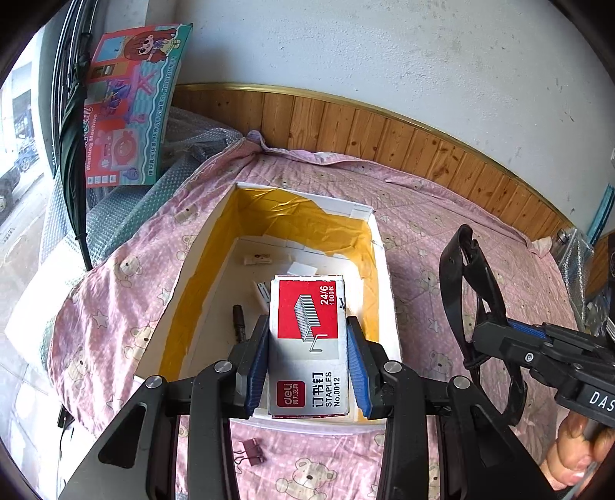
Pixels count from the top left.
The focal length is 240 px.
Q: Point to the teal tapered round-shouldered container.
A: No teal tapered round-shouldered container in view, so I can't say.
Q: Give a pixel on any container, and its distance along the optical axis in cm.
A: <194, 269>, 26.1cm
